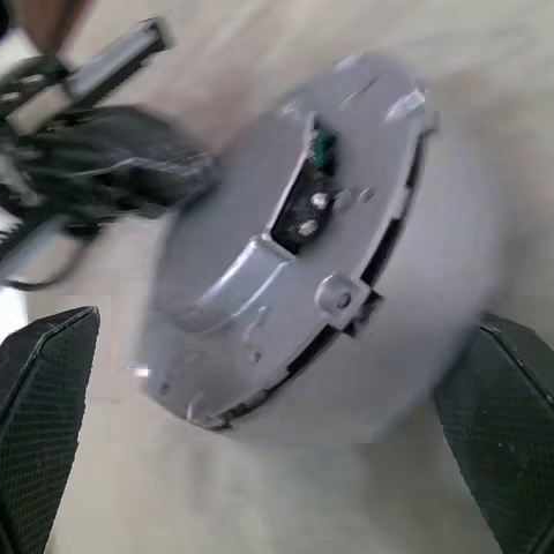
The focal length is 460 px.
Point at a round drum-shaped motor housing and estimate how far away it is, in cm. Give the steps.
Position in the image: (282, 337)
Opposite edges: (217, 429), (437, 114)
Span in the image = √((437 - 217)² + (429 - 114)²) = 384 px
Real span ≈ 7.1 cm
Distance from the camera = focal length × real span / span in the image = 460 × 7.1 / 384 = 8.5 cm
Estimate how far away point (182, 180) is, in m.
0.121
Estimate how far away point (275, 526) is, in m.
0.105
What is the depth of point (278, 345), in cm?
8.4
